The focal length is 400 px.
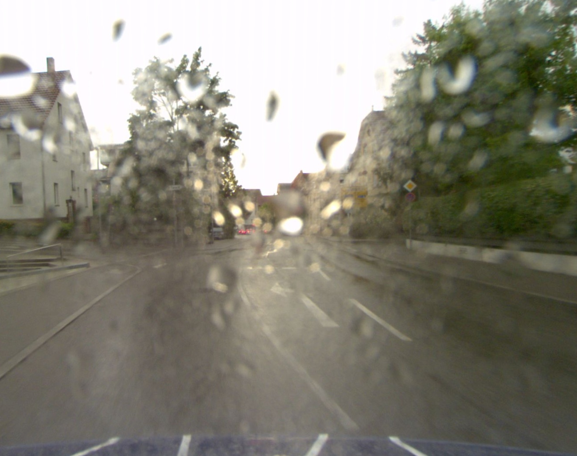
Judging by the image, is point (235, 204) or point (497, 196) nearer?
point (497, 196)

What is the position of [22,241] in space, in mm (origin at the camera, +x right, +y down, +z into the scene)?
(-16049, 790, 21270)

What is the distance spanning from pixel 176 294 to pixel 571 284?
922 centimetres

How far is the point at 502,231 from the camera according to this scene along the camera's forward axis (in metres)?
13.6

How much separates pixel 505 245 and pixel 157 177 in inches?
924

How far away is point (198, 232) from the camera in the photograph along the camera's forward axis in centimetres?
3321

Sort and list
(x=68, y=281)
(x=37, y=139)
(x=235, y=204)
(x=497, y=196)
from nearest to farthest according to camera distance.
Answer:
(x=68, y=281) → (x=497, y=196) → (x=37, y=139) → (x=235, y=204)

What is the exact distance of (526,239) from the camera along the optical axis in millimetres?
13019

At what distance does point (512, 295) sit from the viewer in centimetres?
1055

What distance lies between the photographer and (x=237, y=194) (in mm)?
58749

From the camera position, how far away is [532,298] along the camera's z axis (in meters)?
10.1

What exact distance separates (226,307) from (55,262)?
11.1 m

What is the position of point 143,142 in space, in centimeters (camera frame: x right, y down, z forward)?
(-1055, -617, 2738)

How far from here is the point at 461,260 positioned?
53.5 ft

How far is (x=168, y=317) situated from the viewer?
717 cm

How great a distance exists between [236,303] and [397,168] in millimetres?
29976

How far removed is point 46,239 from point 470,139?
22.8m

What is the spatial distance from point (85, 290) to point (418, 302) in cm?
799

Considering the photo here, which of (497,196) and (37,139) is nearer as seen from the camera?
(497,196)

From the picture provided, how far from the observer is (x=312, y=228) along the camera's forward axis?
7171 cm

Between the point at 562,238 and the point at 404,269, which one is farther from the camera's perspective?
the point at 404,269

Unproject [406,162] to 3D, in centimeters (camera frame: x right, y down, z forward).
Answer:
(858, -518, 3534)

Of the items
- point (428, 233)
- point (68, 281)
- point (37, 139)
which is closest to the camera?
point (68, 281)
